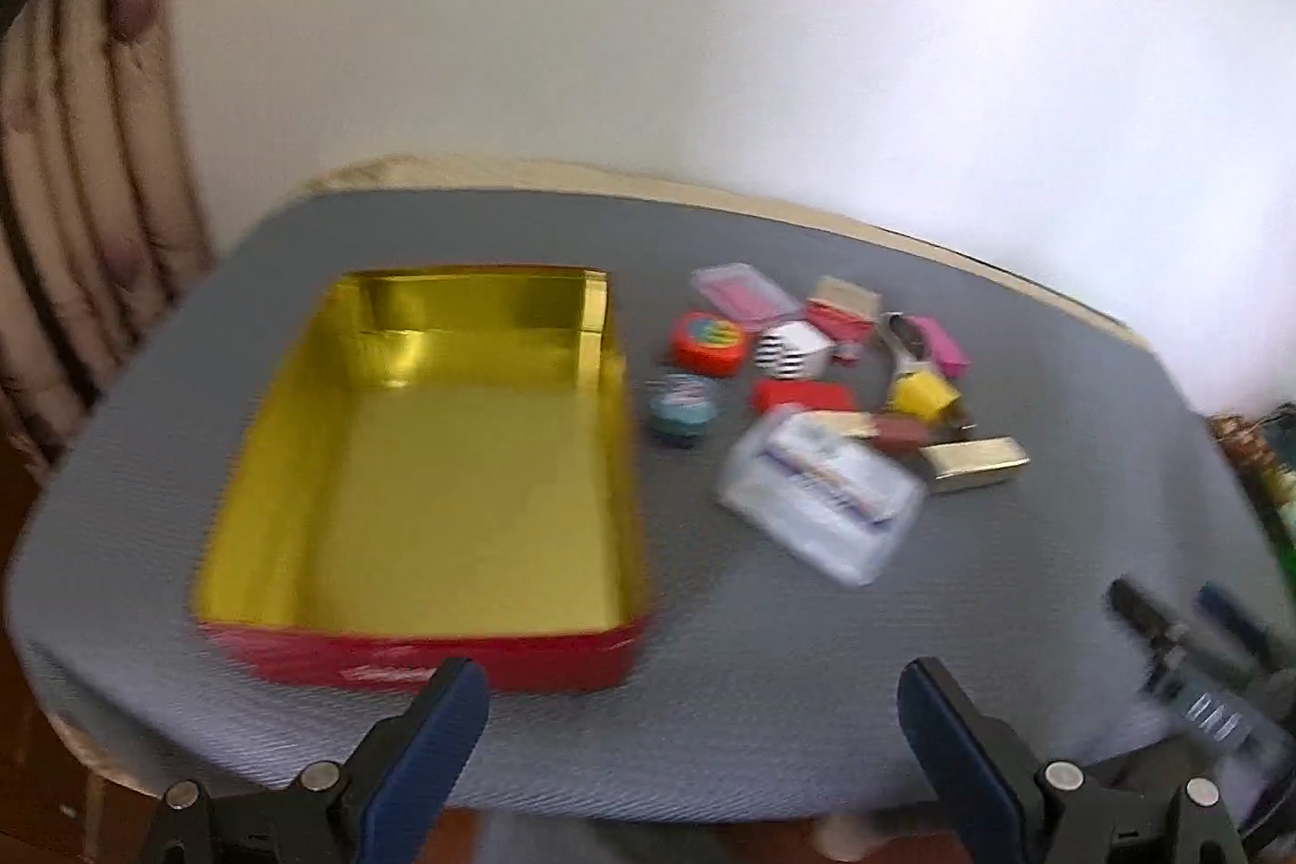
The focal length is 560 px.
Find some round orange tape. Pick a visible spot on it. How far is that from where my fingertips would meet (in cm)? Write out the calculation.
Where the fingertips would meet: at (691, 641), depth ≈ 13.1 cm
Round orange tape: at (709, 340), depth ≈ 32.8 cm
Forward = object depth − fingertip depth = 32.8 − 13.1 = 19.7 cm
Right of the fingertips ≈ 1.0 cm
Down from the fingertips ≈ -12.9 cm
Total distance = √(forward² + right² + down²) = √(19.7² + 1.0² + (-12.9)²) = 23.6 cm
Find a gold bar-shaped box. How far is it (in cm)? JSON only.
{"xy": [971, 464], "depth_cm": 31.2}
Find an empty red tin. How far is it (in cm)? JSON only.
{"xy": [250, 635], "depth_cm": 14.8}
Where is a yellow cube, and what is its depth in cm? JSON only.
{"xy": [921, 396], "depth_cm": 32.3}
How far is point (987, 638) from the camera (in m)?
0.26
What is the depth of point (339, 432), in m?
0.26
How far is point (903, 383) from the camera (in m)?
0.34
